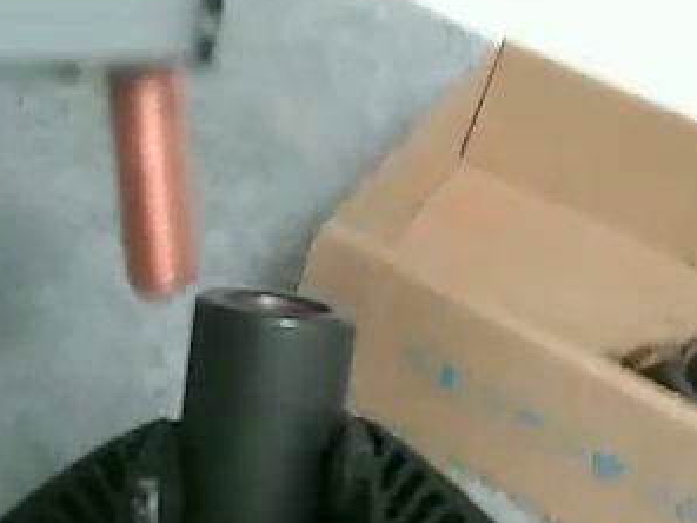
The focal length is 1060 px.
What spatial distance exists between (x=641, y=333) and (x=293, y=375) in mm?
263

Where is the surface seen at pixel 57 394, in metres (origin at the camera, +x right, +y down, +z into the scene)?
(-0.076, 0.035, 0.274)

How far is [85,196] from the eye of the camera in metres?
0.339

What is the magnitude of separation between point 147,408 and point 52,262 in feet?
0.203

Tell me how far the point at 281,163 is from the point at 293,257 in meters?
0.053

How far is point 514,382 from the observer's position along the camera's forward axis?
26.4cm

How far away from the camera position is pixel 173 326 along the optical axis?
303 millimetres

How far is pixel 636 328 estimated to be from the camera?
0.354m

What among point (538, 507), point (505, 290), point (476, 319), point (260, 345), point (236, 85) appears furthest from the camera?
point (236, 85)

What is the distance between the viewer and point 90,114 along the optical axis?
0.377 m

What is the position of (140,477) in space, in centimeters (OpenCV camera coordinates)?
(-2.1, 2.2, 10.7)

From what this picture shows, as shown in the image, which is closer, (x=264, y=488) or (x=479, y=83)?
(x=264, y=488)

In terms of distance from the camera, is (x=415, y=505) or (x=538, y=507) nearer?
(x=415, y=505)

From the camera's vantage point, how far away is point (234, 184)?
364 millimetres

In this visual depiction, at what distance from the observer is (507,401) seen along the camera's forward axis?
0.269 metres

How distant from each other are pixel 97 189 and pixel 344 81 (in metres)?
0.135

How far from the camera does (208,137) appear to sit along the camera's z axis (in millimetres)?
383

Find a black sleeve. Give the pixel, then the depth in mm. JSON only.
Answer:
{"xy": [246, 448], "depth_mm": 109}
